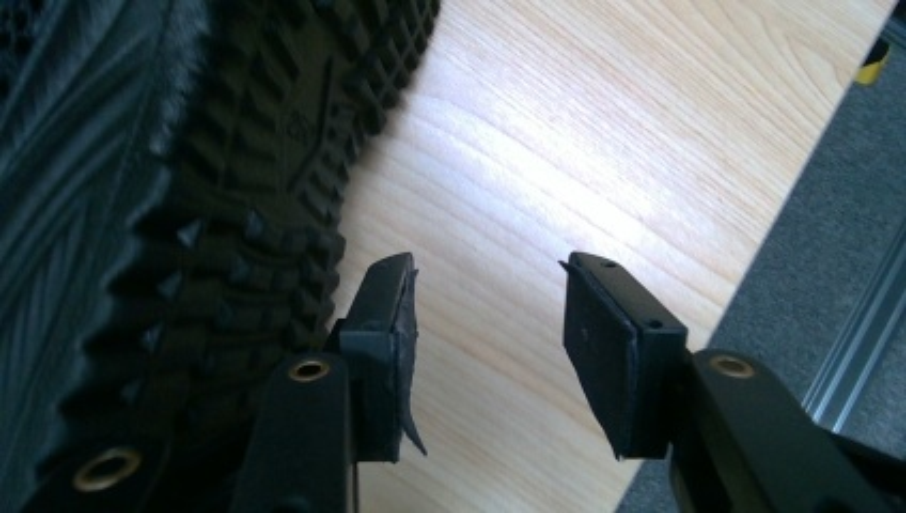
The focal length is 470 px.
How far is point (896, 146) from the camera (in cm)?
89.1
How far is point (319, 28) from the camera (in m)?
0.107
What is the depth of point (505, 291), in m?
0.165
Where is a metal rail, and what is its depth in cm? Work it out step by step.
Location: (866, 345)
Opposite edges: (851, 316), (888, 336)
Size in pixels = sqrt((888 - 851)^2 + (336 - 316)^2) = 42 px
Physical size: about 8.0 cm
Depth = focal length * physical size / size in pixels = 470 * 8.0 / 42 = 89.5 cm
